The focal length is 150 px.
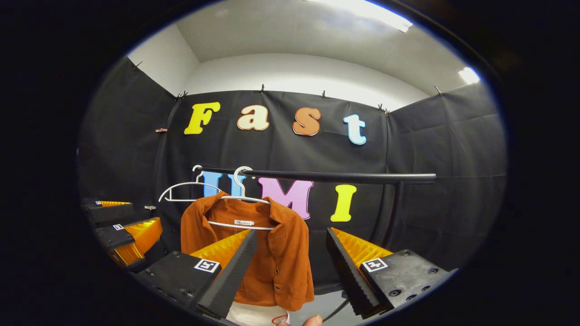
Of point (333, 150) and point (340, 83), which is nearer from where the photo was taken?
point (333, 150)

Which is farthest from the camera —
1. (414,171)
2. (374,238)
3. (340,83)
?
(340,83)

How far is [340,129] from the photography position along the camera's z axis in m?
1.039

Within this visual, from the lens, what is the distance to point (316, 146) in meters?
1.007

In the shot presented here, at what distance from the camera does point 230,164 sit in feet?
3.079

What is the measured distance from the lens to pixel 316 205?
95.0cm

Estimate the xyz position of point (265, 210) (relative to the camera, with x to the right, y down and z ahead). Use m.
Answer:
(-0.079, 0.150, 0.417)

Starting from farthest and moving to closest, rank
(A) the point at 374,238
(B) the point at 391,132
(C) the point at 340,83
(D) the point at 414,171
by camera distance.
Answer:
(C) the point at 340,83
(B) the point at 391,132
(A) the point at 374,238
(D) the point at 414,171

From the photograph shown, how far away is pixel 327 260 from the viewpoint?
91.4cm

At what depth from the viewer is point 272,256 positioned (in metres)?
0.338

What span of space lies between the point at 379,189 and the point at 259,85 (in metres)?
1.482

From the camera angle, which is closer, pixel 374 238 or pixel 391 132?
pixel 374 238

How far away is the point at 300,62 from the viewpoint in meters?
1.300

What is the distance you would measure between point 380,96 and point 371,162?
1.098 m

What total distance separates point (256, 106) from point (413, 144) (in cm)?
130.5

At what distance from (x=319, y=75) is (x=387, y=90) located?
987 mm

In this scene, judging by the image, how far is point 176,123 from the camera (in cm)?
81.8

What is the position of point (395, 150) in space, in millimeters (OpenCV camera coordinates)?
(882, -156, 992)

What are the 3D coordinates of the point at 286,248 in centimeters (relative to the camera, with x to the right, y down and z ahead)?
(-1.4, 24.6, 32.6)

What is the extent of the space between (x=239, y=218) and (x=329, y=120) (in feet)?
3.234

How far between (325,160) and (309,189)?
25.0 cm

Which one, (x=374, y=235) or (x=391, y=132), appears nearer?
(x=374, y=235)

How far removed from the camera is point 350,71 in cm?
135.8
